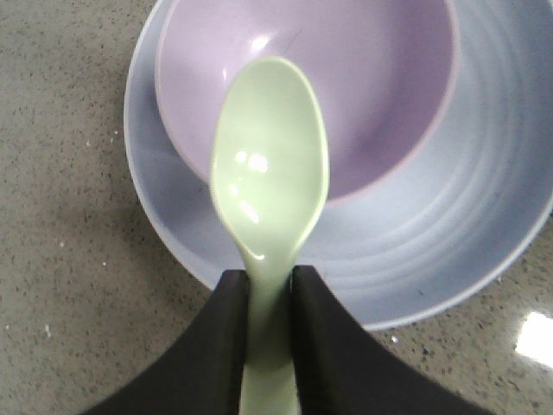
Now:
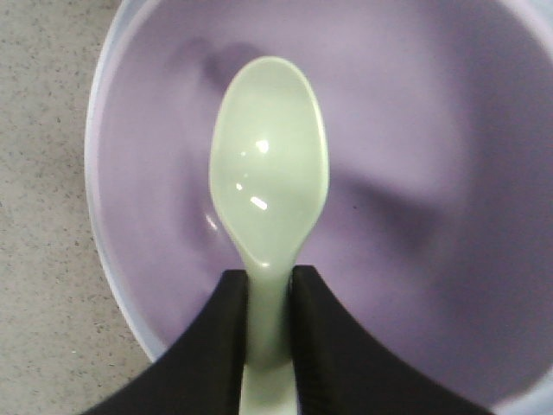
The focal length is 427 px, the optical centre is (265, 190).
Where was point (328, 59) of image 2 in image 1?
[321, 16]
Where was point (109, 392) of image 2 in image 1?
[83, 275]
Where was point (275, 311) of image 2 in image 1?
moved
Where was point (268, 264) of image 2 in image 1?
moved
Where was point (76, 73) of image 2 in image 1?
[128, 13]
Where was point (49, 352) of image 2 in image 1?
[33, 239]
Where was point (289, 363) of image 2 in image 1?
moved
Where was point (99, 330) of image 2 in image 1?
[90, 218]
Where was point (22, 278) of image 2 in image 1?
[27, 171]
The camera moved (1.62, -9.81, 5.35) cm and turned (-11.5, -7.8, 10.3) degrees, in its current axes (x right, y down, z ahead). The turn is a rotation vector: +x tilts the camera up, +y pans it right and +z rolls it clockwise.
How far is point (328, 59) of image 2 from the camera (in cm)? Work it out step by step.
Match in image 1: (321, 16)
Lens distortion: small
Corrected for the turn = (321, 16) rotated by (11.5, 7.8, -10.3) degrees = (346, -114)
Parallax in y = -114 − 59 = -173 px
Pixels from centre = -114 − 190 = -304 px
Depth = (focal length × move down − pixels from centre × move ahead) ÷ parallax = (427 × (-9.81) − (-304) × 5.35) ÷ (-173) = (-4188.87 − (-1626.4)) ÷ (-173) = -2562.47 ÷ (-173) = 14.8 cm
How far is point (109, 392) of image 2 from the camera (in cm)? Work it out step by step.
Match in image 1: (83, 275)
Lens distortion: small
Corrected for the turn = (83, 275) rotated by (11.5, 7.8, -10.3) degrees = (161, 211)
Parallax in y = 211 − 392 = -181 px
Pixels from centre = 211 − 190 = 21 px
Depth = (focal length × move down − pixels from centre × move ahead) ÷ parallax = (427 × (-9.81) − 21 × 5.35) ÷ (-181) = (-4188.87 − 112.35) ÷ (-181) = -4301.22 ÷ (-181) = 23.8 cm
